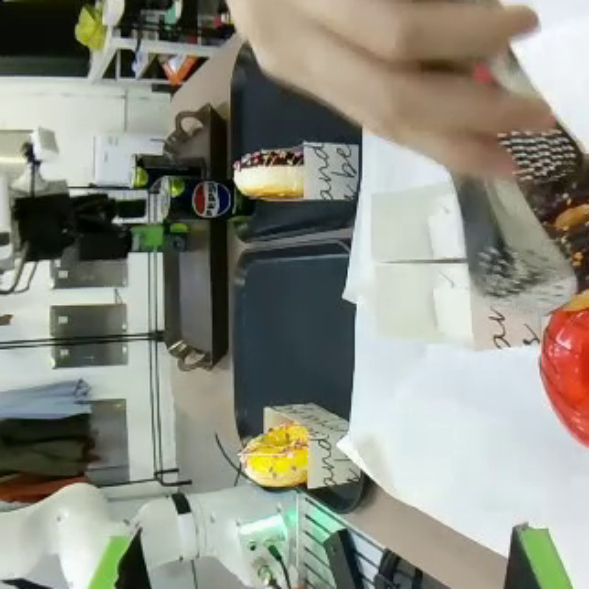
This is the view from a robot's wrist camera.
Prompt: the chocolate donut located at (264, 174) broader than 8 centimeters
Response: No.

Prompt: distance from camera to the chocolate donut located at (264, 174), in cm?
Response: 59.1 centimeters.

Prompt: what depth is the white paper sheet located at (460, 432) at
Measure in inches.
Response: 17.8 inches.

